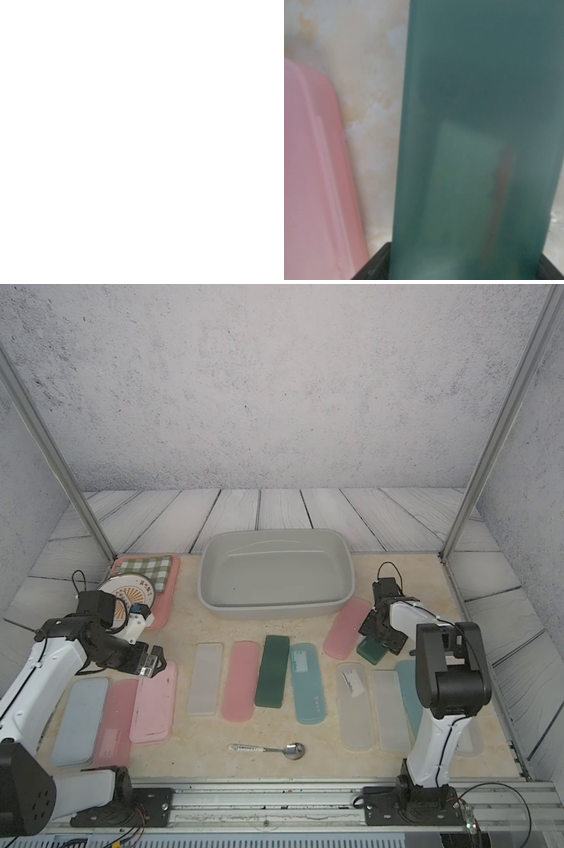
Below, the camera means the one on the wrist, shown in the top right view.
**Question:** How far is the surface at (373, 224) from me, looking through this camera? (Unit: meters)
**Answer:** 0.116 m

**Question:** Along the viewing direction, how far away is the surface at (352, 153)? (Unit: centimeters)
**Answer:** 11.5 cm

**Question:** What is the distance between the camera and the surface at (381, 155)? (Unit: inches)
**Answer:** 4.3 in

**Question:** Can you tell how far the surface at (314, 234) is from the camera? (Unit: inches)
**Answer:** 5.0 in

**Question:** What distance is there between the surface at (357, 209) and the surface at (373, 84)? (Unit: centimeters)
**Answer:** 7.3 cm

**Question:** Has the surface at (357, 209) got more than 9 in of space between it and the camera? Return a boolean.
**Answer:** false

